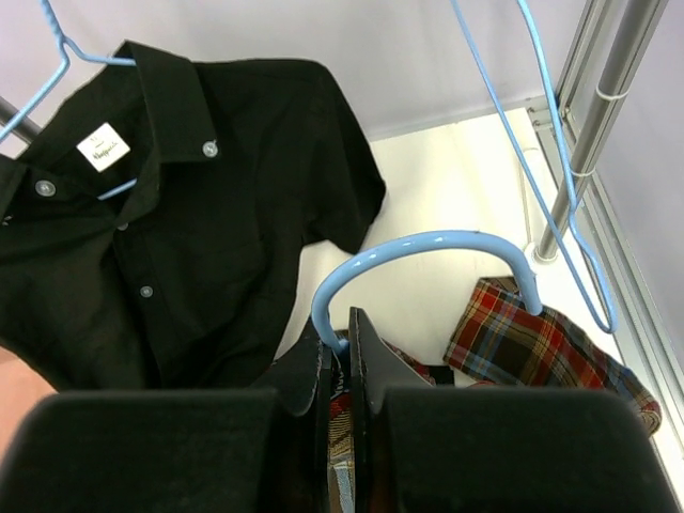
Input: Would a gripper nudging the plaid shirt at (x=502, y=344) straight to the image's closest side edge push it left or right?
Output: Right.
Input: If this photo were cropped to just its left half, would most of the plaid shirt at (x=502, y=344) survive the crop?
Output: No.
